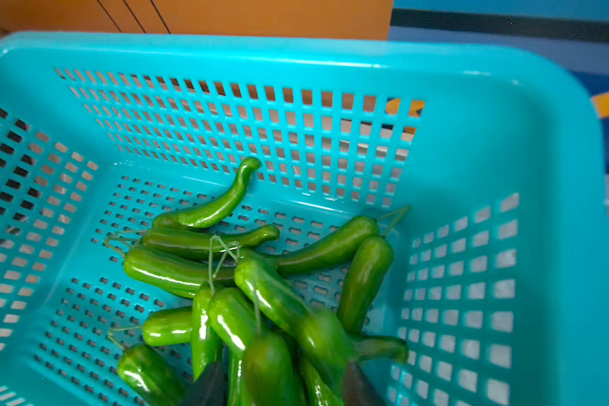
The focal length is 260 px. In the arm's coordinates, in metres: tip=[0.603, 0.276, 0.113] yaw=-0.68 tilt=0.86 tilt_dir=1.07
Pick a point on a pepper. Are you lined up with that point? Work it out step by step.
Pepper: pixel (198, 217)
Where the gripper would land if lowered vertically: (300, 364)
Offset right in the picture ≈ -0.080 m
Offset up in the picture ≈ 0.093 m
Picture right, in the arm's axes = (cos(yaw), sin(yaw)) = (cos(-0.68), sin(-0.68)) = (0.778, -0.629)
Picture up, in the arm's axes = (-sin(yaw), cos(yaw)) = (0.629, 0.778)
Move = offset right × picture right + offset up × picture up = -0.080 × (0.778, -0.629) + 0.093 × (0.629, 0.778) = (-0.004, 0.123) m
Goal = tip + move = (0.603, 0.276) + (-0.004, 0.123) = (0.599, 0.399) m
Distance to move = √((-0.004)² + 0.123²) = 0.123 m
Lined up (within 0.02 m)? 0.123 ≥ 0.02, so no
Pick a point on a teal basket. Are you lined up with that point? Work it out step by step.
Teal basket: pixel (84, 133)
Where the gripper would land if lowered vertically: (300, 364)
Offset right in the picture ≈ -0.198 m
Offset up in the picture ≈ 0.175 m
Picture right, in the arm's axes = (cos(yaw), sin(yaw)) = (cos(-0.68), sin(-0.68)) = (0.778, -0.629)
Picture up, in the arm's axes = (-sin(yaw), cos(yaw)) = (0.629, 0.778)
Move = offset right × picture right + offset up × picture up = -0.198 × (0.778, -0.629) + 0.175 × (0.629, 0.778) = (-0.044, 0.261) m
Goal = tip + move = (0.603, 0.276) + (-0.044, 0.261) = (0.559, 0.537) m
Distance to move = √((-0.044)² + 0.261²) = 0.265 m
Lined up (within 0.02 m)? 0.265 ≥ 0.02, so no
